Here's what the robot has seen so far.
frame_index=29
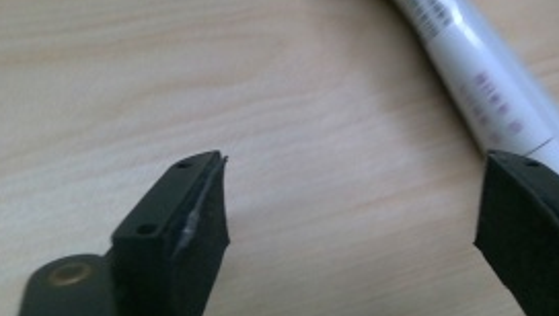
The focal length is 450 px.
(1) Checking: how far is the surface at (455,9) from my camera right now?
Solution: 12.8 centimetres
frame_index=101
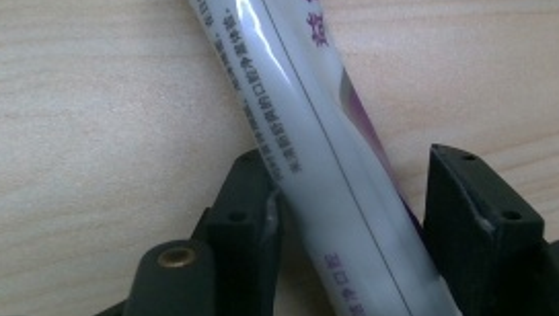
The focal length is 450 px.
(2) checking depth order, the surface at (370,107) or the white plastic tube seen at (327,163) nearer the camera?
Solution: the white plastic tube seen at (327,163)
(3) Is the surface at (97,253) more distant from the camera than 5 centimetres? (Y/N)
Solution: Y
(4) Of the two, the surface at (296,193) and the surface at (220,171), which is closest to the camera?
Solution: the surface at (296,193)
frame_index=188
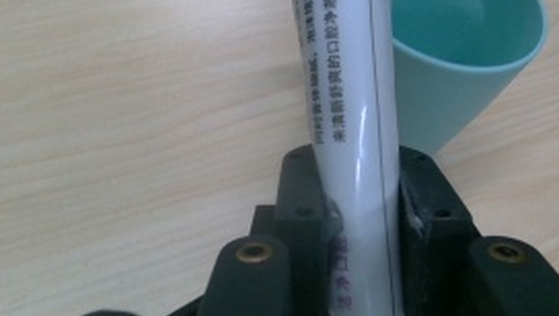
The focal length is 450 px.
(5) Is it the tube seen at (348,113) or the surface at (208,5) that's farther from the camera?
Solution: the surface at (208,5)
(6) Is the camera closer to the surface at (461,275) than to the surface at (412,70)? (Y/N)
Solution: Y
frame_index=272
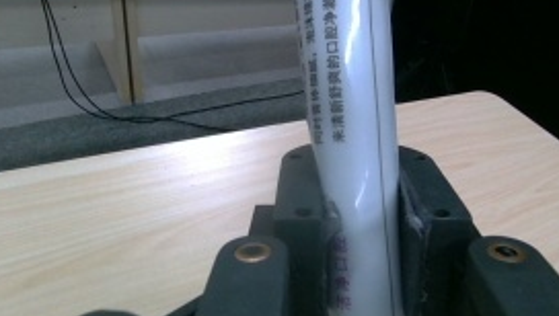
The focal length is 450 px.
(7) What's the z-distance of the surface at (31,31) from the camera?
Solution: 128.6 centimetres
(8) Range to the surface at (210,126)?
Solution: 158.6 centimetres
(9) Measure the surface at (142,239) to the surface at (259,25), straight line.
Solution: 137.3 centimetres
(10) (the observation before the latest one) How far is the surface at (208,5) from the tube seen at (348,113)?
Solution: 23.4 centimetres
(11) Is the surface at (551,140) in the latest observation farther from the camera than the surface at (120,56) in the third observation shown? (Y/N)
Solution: Y
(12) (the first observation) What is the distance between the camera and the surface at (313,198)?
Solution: 14.2 centimetres
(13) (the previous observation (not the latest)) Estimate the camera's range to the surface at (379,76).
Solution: 8.3 centimetres
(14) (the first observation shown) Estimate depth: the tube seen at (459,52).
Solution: 12.8 centimetres
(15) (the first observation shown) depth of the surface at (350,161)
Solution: 14.6 centimetres
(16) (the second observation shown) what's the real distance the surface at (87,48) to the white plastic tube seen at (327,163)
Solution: 6.9 centimetres
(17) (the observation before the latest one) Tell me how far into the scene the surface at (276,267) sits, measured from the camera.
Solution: 6.8 centimetres
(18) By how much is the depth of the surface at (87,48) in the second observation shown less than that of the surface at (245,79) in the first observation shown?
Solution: 4.1 centimetres
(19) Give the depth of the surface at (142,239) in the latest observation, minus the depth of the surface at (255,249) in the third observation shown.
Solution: 25.2 centimetres
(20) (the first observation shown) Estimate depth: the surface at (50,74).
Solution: 14.4 centimetres
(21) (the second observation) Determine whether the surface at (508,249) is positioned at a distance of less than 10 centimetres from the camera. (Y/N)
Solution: Y
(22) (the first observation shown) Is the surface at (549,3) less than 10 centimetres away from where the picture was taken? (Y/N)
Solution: N
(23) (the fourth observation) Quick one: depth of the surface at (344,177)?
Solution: 8.4 centimetres
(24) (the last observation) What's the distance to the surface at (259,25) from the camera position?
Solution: 159.1 centimetres
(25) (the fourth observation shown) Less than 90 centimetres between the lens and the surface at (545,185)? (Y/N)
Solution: Y
